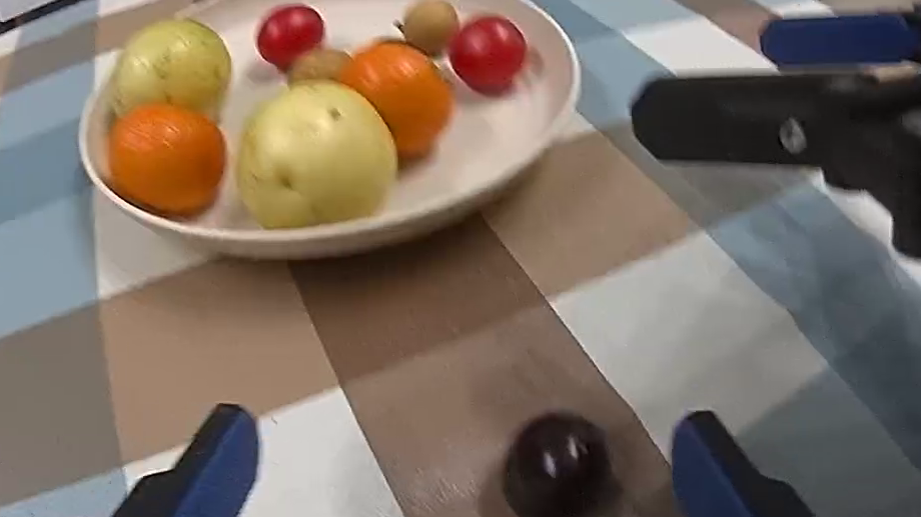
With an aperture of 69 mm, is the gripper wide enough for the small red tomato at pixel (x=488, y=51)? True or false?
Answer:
True.
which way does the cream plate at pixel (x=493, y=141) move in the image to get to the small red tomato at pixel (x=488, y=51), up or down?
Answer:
up
